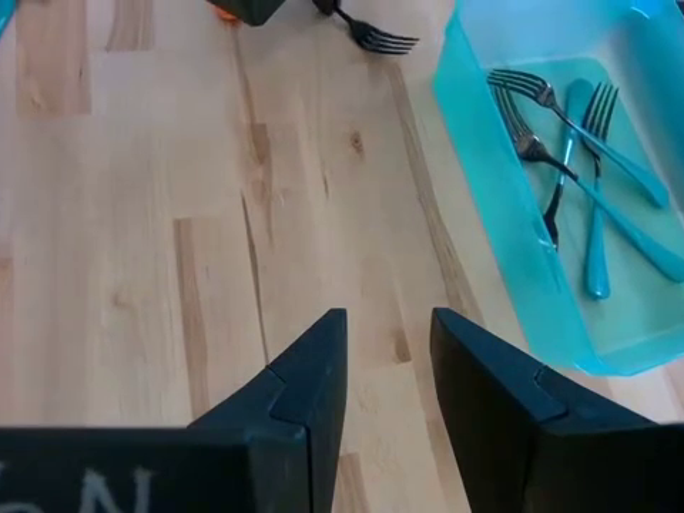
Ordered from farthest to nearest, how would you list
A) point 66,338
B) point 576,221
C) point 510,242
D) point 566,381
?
1. point 576,221
2. point 510,242
3. point 66,338
4. point 566,381

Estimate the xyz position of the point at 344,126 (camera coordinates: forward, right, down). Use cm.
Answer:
(33.0, 0.2, -9.3)

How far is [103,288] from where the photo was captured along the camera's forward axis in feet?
0.883

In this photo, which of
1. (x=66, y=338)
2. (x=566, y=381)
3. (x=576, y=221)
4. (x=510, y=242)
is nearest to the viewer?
(x=566, y=381)

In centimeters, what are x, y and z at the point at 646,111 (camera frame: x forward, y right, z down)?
(37.4, 25.2, -12.0)

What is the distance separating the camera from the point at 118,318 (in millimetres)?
265

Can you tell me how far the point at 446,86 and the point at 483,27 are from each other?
0.049 m

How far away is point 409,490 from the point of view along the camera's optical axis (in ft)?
0.861

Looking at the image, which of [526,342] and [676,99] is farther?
[676,99]

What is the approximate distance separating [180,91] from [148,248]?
4.45 inches

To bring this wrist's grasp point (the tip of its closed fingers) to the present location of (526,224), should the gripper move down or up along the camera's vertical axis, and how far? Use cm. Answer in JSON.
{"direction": "up", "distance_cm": 3.7}

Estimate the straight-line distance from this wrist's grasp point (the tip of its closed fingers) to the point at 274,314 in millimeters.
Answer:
181

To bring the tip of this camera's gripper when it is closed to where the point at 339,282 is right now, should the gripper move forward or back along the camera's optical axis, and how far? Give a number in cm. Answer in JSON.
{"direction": "forward", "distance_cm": 18.5}

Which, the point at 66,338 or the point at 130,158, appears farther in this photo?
the point at 130,158

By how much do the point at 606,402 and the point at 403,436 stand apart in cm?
22.3

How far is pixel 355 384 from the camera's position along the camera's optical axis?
0.276m

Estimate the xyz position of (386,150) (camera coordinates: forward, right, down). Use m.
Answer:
(0.330, 0.032, -0.075)

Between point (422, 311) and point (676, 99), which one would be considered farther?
point (676, 99)

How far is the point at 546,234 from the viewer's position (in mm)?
254

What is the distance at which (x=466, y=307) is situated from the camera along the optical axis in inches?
11.93

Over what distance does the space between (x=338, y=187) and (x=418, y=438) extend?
166 mm

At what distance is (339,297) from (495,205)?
118 mm

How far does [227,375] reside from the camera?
0.871 feet

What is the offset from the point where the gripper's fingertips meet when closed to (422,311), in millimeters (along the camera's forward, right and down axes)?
(188, 39, 17)

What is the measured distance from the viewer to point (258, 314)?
0.279 meters

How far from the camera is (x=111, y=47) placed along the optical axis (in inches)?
12.52
